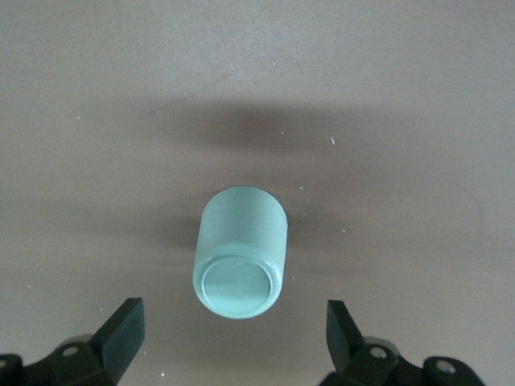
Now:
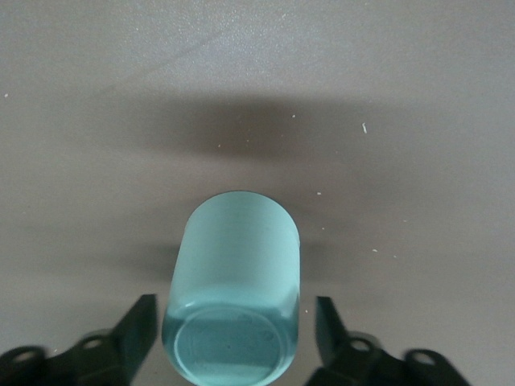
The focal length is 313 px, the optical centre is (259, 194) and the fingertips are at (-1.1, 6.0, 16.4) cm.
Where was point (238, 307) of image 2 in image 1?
[243, 257]
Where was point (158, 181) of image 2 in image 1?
[184, 178]
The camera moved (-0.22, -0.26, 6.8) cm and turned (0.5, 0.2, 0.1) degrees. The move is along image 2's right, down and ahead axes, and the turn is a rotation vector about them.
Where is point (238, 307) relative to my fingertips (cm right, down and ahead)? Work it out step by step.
Match in image 1: (243, 257)
Lens distortion: small
Corrected for the turn = (243, 257) rotated by (-0.5, -0.2, -0.1) degrees = (242, 260)
Shift in y = 260 - 307 = -47 px
Pixels from centre = 260 - 194 = 66 px
Depth = (focal length * move down - pixels from centre * move ahead) / shift = (313 * (-0.26) - 66 * 6.8) / (-47) = (-81.38 - 448.8) / (-47) = -530.18 / (-47) = 11.3 cm
Right of the camera = (x - centre x) * depth / focal length = (238 - 259) * 11.3 / 313 = -0.8 cm
Down from the camera = (y - centre y) * depth / focal length = (307 - 194) * 11.3 / 313 = 4.1 cm
Offset = (right, down, depth) - fingertips = (-0.8, 4.1, 11.3) - (-1.1, 6.0, 16.4) = (0.3, -1.9, -5.1) cm
Between the fingers? no
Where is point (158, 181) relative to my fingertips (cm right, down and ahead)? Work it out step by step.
Match in image 1: (184, 178)
Lens distortion: small
Corrected for the turn = (184, 178) rotated by (-0.5, -0.2, -0.1) degrees = (183, 181)
Shift in x = 183 - 158 = 25 px
Pixels from centre = 183 - 259 = -76 px
Depth = (focal length * move right - pixels from centre * move ahead) / shift = (313 * (-0.22) - (-76) * 6.8) / 25 = (-68.86 - (-516.8)) / 25 = 447.94 / 25 = 17.9 cm
Right of the camera = (x - centre x) * depth / focal length = (158 - 259) * 17.9 / 313 = -5.8 cm
Down from the camera = (y - centre y) * depth / focal length = (181 - 194) * 17.9 / 313 = -0.7 cm
Offset = (right, down, depth) - fingertips = (-5.8, -0.7, 17.9) - (-1.1, 6.0, 16.4) = (-4.7, -6.7, 1.5) cm
Between the fingers? no
